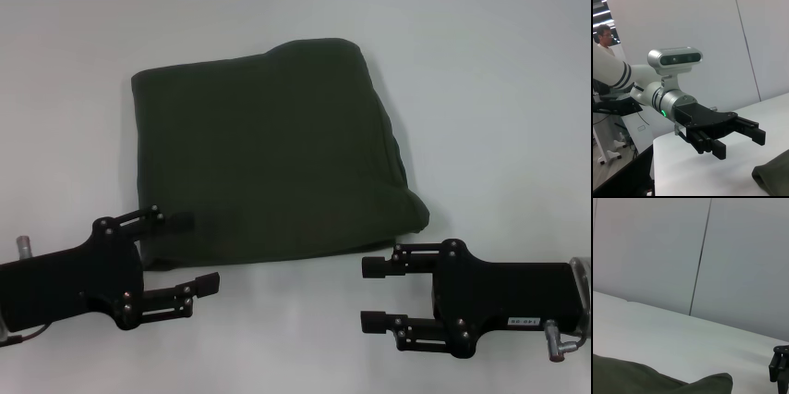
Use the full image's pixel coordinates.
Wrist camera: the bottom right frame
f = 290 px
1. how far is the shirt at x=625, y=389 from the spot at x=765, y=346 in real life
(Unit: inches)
18.3 in.
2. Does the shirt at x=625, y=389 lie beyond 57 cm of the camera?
No.
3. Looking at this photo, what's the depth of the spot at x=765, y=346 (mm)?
724 mm.
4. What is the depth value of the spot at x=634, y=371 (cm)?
36.5 cm.
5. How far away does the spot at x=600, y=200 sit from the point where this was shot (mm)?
935 mm.
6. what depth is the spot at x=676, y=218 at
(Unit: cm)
87.8 cm.
